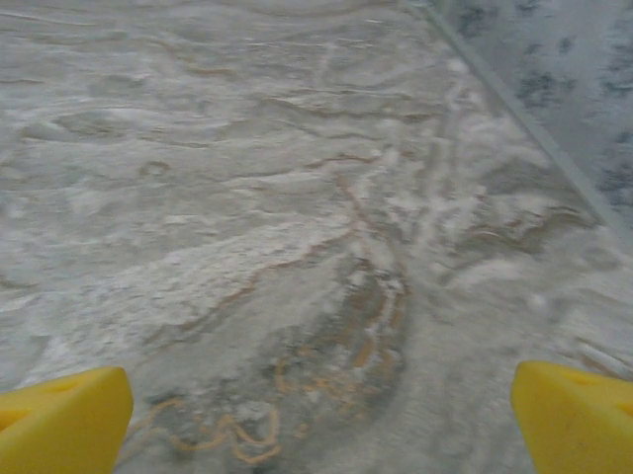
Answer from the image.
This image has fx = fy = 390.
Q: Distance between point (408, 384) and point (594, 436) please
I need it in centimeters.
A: About 9.1cm
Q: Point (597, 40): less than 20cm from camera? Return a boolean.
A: False
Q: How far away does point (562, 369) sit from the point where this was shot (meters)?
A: About 0.084m
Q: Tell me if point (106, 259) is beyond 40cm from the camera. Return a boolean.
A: False
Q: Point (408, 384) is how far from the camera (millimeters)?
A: About 155mm
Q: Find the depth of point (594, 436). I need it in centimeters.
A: About 6.8cm
